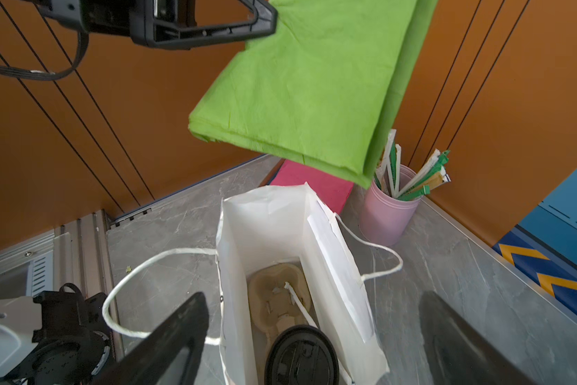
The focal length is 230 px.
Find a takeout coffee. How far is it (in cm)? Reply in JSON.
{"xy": [301, 355], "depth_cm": 27.4}
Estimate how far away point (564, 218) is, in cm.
45.7
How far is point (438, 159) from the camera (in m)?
0.440
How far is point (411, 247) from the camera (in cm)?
55.9
